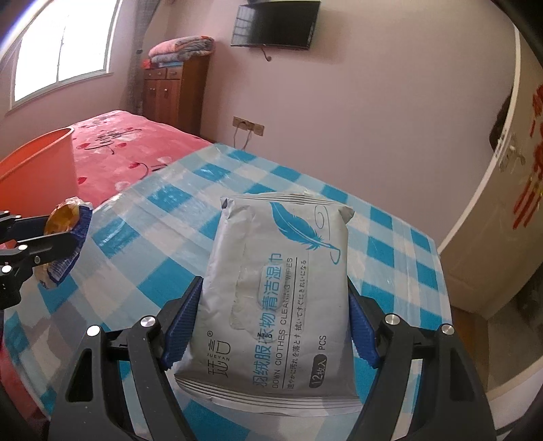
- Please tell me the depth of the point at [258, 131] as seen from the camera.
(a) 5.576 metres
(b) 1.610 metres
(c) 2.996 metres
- b
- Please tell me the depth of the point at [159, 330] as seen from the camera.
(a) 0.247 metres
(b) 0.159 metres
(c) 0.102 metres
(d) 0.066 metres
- d
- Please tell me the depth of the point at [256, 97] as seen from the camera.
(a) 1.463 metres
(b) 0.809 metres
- a
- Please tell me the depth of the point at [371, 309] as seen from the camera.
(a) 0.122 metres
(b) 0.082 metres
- b
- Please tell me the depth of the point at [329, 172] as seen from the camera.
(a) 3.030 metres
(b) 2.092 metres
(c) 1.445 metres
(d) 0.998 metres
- c
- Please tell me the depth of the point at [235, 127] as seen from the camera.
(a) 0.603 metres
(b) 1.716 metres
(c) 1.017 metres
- b
